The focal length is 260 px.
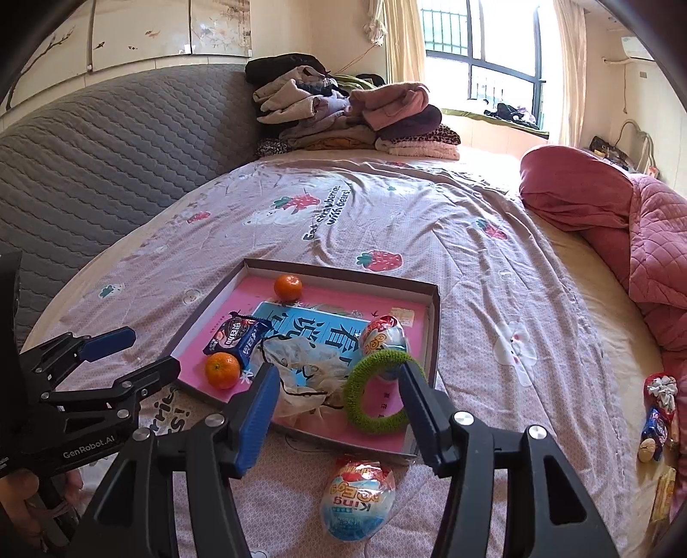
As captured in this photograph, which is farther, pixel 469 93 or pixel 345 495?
pixel 469 93

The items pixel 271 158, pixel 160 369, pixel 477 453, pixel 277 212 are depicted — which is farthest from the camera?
pixel 271 158

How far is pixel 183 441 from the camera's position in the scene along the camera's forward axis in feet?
0.225

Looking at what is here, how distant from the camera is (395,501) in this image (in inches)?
6.75

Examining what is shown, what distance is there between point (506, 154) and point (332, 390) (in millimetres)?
2846

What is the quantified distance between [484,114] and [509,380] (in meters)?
2.925

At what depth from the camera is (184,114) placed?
0.701 metres

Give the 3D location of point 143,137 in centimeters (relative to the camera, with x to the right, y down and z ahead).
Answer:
(-66.9, -55.3, 57.0)

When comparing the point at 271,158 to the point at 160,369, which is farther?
the point at 271,158

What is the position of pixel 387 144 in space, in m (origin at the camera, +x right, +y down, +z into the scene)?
(0.202, -0.677, 0.991)

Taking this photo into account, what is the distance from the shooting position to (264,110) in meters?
1.007

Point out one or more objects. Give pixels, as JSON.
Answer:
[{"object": "fuzzy green ring", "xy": [379, 393]}]

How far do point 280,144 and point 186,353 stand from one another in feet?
3.906

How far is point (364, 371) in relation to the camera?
21.4 cm

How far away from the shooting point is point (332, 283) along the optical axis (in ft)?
1.230

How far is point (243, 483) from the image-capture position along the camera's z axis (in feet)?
0.599

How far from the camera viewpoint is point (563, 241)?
1.530 ft

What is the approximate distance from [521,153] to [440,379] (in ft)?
9.260
